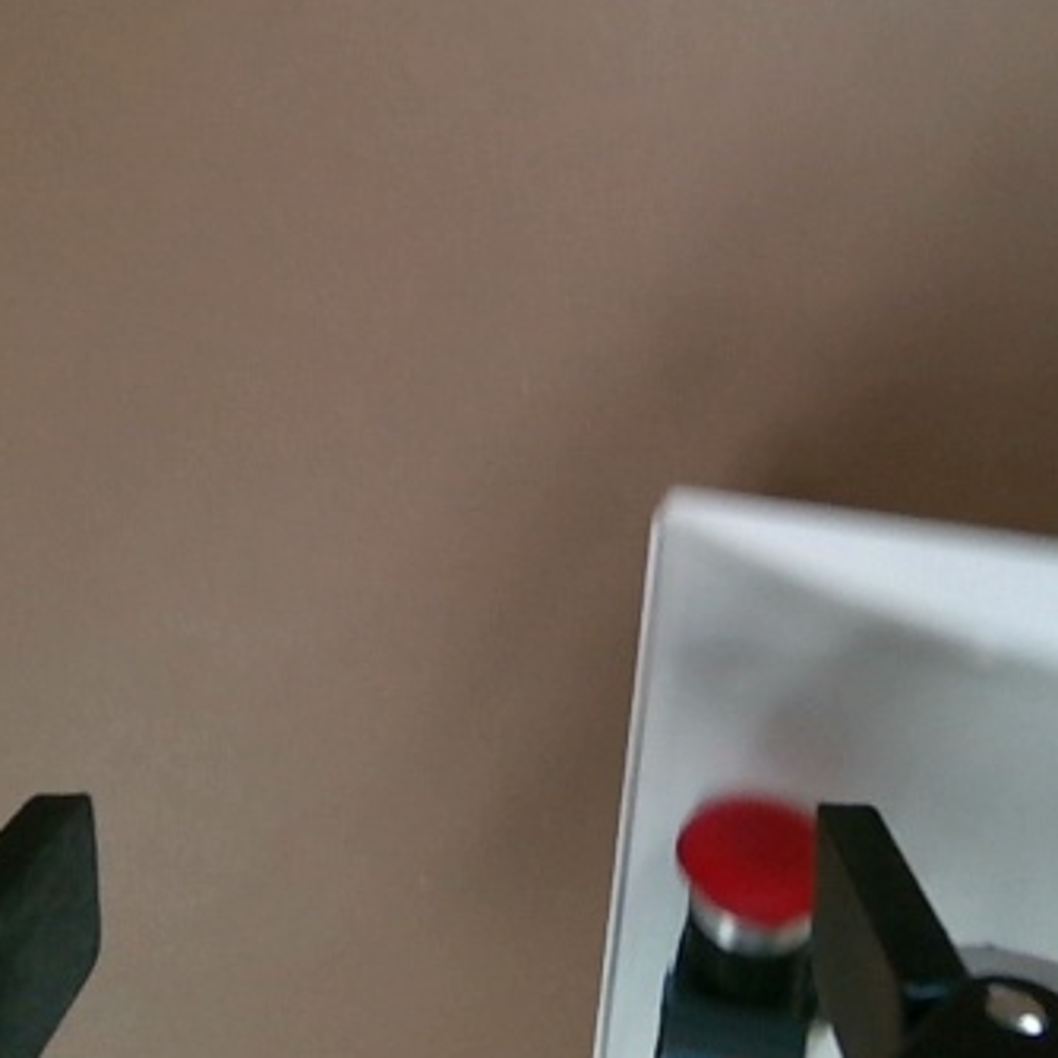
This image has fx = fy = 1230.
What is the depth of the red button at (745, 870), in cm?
29.0
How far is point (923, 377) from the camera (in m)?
0.407
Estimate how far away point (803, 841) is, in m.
0.277
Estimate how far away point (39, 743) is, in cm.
52.2
